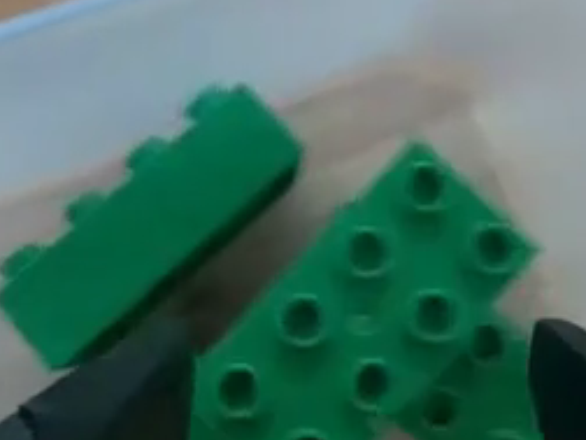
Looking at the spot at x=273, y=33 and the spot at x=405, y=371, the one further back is the spot at x=273, y=33.
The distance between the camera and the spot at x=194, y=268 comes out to six inches.
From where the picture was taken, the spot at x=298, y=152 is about six inches away.
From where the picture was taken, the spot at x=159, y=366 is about three inches away.
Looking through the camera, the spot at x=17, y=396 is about seven inches away.
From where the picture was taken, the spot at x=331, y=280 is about five inches away.
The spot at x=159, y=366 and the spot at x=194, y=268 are three inches apart.
